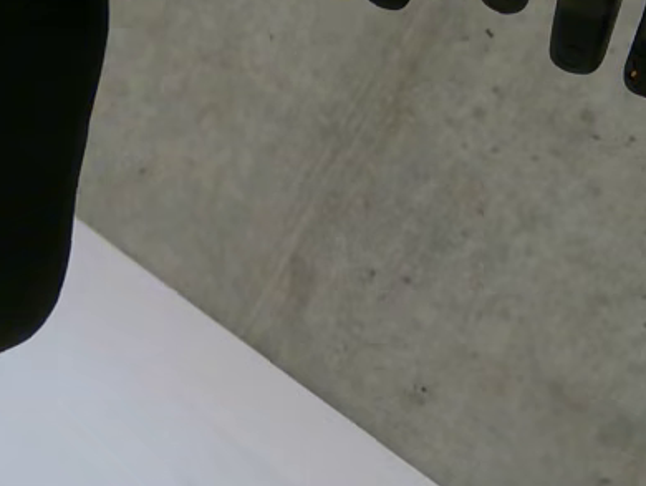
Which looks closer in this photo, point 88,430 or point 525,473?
point 88,430

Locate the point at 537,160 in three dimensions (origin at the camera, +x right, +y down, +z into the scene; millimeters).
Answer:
(213, -82, 635)

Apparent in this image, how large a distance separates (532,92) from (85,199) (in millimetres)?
554

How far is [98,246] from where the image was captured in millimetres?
804

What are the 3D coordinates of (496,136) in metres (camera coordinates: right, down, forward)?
(0.174, -0.107, 0.649)

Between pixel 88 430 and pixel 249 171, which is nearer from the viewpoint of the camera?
pixel 88 430

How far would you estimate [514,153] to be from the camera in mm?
643

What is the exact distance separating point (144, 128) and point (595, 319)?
21.90 inches

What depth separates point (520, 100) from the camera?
25.13 inches

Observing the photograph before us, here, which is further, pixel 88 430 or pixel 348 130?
pixel 348 130

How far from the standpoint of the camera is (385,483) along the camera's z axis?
638 mm

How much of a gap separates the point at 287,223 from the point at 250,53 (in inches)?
7.66

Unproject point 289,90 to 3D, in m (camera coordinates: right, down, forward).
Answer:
(-0.036, -0.168, 0.732)

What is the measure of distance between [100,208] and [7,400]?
0.389 metres

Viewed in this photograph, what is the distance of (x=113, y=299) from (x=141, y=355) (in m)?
0.098

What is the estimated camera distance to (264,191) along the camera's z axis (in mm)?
750

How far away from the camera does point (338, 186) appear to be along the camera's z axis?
71.6cm

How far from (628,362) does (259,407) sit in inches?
14.37

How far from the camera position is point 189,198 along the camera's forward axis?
787 mm

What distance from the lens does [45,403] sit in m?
0.500

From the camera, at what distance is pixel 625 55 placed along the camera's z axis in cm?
59.9
